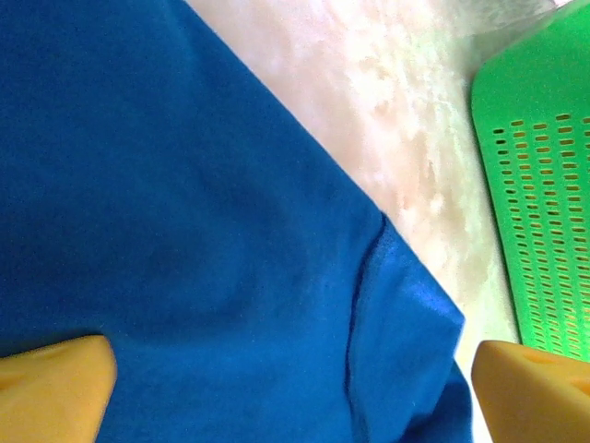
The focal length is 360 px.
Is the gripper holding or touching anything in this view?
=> The gripper's fingers are apart with blue fabric lying between them, but it is not clear whether they are touching it.
How far are you from the green basket seen at (544, 185)? Measure from the fingertips. Measure in inches.
=> About 8.5 inches.
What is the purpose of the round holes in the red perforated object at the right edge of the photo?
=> The perforated object is green, with slot-like holes.
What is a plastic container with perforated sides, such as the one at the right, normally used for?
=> Holding or storing items.
